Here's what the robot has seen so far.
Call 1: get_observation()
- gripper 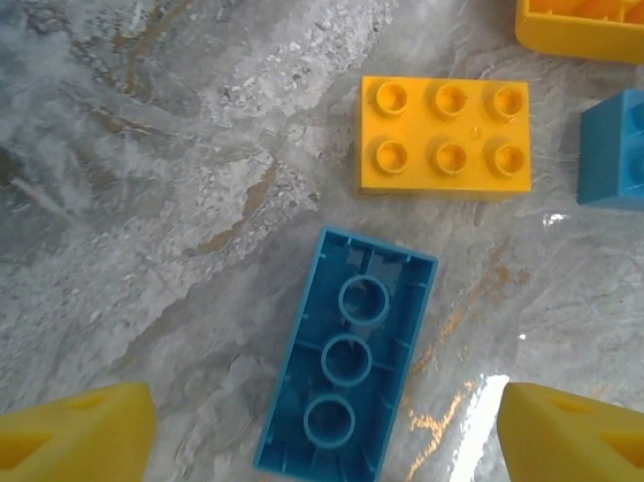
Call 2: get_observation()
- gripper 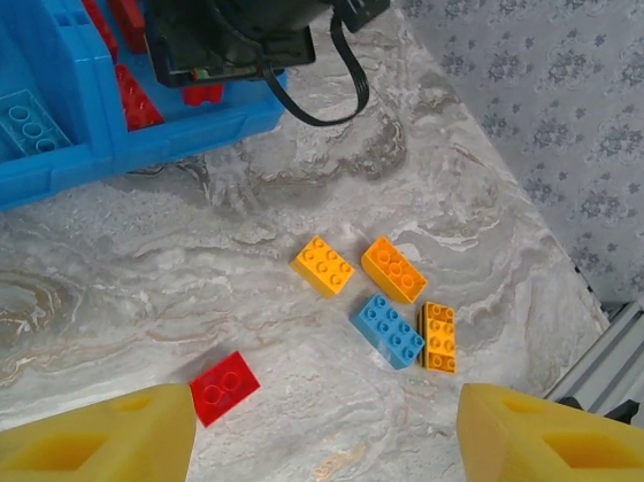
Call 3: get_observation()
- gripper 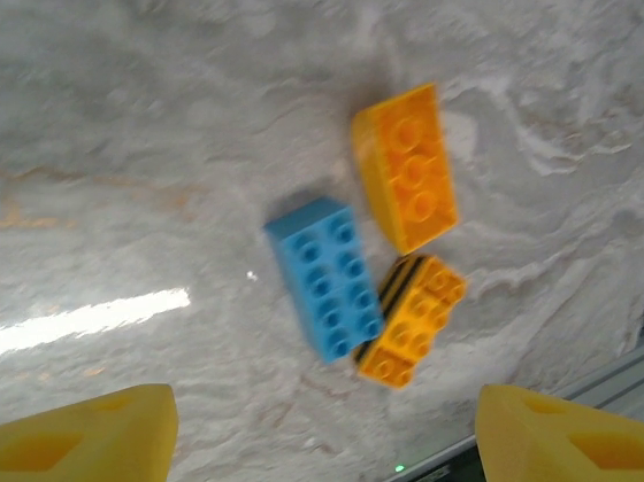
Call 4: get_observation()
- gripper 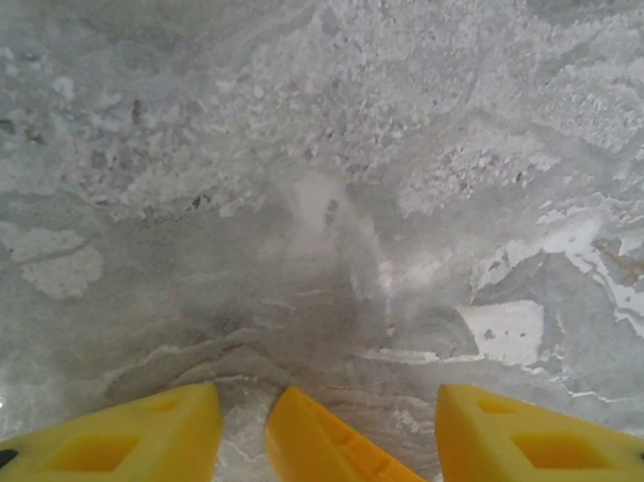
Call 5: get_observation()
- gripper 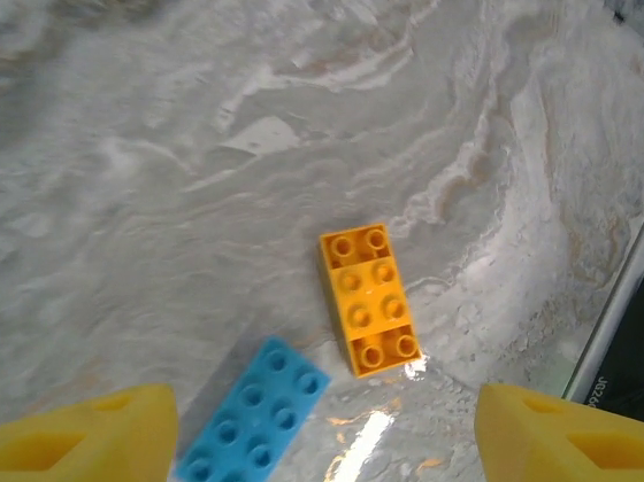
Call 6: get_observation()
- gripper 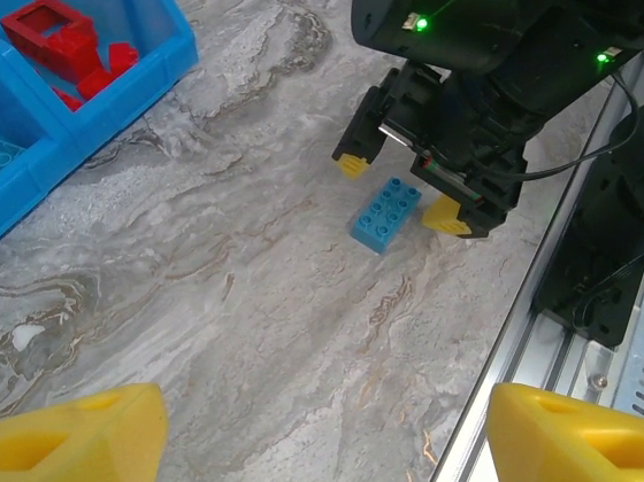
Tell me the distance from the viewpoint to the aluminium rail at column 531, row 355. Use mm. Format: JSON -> {"estimate_mm": 346}
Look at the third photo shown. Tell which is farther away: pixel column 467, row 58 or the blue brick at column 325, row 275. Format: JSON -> {"estimate": "pixel column 467, row 58"}
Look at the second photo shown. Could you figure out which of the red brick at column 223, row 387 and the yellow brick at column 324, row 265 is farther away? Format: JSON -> {"estimate": "yellow brick"}
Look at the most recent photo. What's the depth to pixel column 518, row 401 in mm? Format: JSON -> {"estimate_mm": 79}
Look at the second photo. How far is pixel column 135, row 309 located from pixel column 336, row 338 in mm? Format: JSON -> {"estimate_mm": 166}
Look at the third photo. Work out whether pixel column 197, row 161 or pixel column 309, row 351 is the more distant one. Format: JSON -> {"estimate": "pixel column 309, row 351"}
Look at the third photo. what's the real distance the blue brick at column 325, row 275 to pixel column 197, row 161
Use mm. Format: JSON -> {"estimate_mm": 64}
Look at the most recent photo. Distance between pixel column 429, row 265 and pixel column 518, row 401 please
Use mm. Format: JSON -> {"estimate_mm": 304}
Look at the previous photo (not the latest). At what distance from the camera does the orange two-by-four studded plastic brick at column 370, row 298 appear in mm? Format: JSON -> {"estimate_mm": 198}
